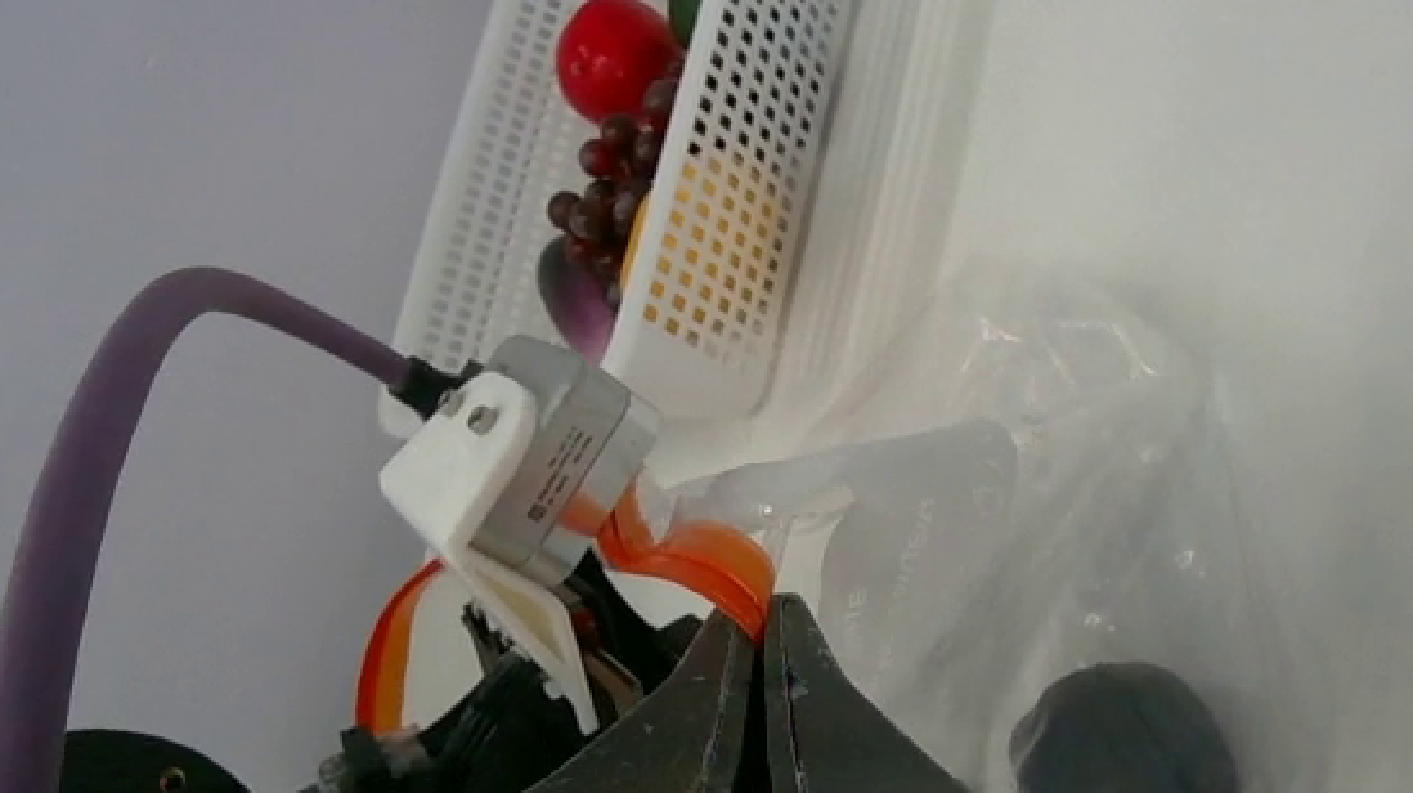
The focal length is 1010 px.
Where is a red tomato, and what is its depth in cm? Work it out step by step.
Location: (618, 45)
Edge pixels: (576, 108), (645, 5)
Apparent size = sqrt((645 - 576)**2 + (108 - 5)**2) = 124 px
True size ~ 7.1 cm
Distance from the camera = focal length * true size / apparent size = 1010 * 7.1 / 124 = 57.8 cm
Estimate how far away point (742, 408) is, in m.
0.479
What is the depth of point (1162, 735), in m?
0.283
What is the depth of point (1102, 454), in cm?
33.9
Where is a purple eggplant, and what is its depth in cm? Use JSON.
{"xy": [572, 294], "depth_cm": 56.4}
